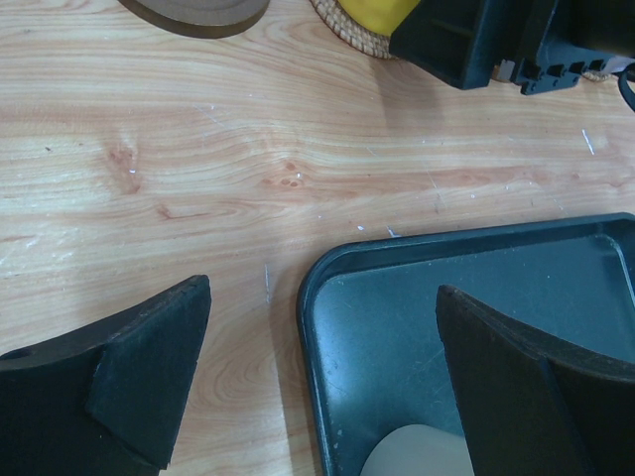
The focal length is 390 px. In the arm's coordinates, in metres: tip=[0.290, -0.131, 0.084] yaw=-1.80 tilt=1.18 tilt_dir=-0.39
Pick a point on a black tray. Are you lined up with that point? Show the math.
Black tray: pixel (557, 275)
Spot straight below the gripper: (271, 307)
Offset right in the image ≈ 0.236 m
Offset up in the image ≈ 0.042 m
Image right, in the arm's axes = (cos(yaw), sin(yaw)) = (cos(-1.80), sin(-1.80)) = (-0.227, -0.974)
Image up, in the arm's axes = (-sin(yaw), cos(yaw)) = (0.974, -0.227)
Move = offset right × image right + offset up × image up = 0.236 × (-0.227, -0.974) + 0.042 × (0.974, -0.227) = (-0.013, -0.239) m
Goal = tip + move = (0.290, -0.131) + (-0.013, -0.239) = (0.277, -0.370) m
Distance to move = √((-0.013)² + (-0.239)²) = 0.239 m
Lined up (within 0.02 m)? 0.239 ≥ 0.02, so no
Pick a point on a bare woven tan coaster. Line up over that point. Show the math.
Bare woven tan coaster: pixel (371, 44)
Spot straight below the gripper: (271, 307)
Offset right in the image ≈ 0.057 m
Offset up in the image ≈ 0.190 m
Image right, in the arm's axes = (cos(yaw), sin(yaw)) = (cos(-1.80), sin(-1.80)) = (-0.227, -0.974)
Image up, in the arm's axes = (-sin(yaw), cos(yaw)) = (0.974, -0.227)
Move = offset right × image right + offset up × image up = 0.057 × (-0.227, -0.974) + 0.190 × (0.974, -0.227) = (0.172, -0.099) m
Goal = tip + move = (0.290, -0.131) + (0.172, -0.099) = (0.462, -0.230) m
Distance to move = √(0.172² + (-0.099)²) = 0.198 m
Lined up to begin with (within 0.02 m)? 0.198 ≥ 0.02, so no
